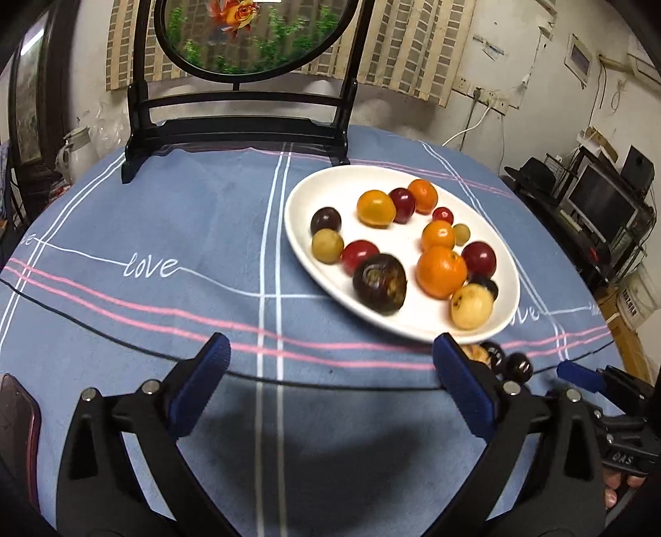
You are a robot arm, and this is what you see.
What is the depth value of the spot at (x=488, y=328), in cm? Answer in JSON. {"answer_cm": 16.7}
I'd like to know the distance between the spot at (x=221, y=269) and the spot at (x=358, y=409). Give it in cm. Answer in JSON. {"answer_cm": 15.1}
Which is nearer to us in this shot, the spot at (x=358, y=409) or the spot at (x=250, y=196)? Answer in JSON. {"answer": "spot at (x=358, y=409)"}
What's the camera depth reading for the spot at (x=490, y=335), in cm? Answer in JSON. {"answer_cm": 15.8}
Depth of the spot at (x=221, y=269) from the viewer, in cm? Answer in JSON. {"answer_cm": 20.0}
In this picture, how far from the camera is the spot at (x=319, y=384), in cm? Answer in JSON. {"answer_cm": 14.7}
